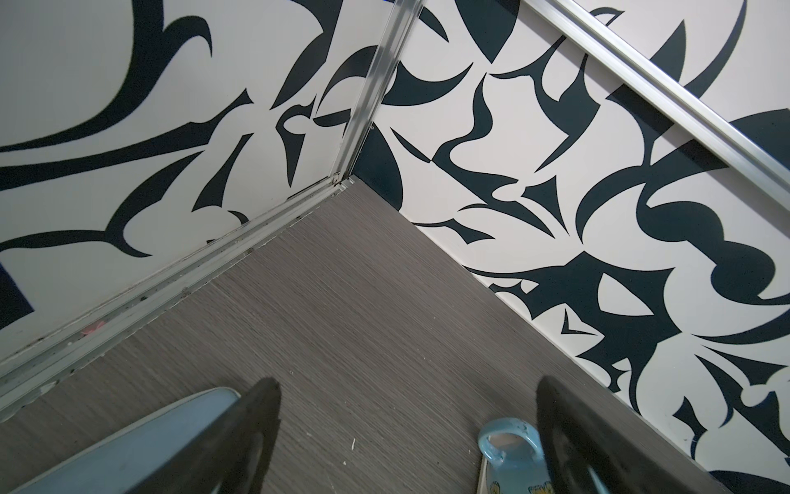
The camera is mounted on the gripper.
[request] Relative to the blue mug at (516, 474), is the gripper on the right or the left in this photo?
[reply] Left
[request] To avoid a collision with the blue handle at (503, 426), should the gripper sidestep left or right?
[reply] Left
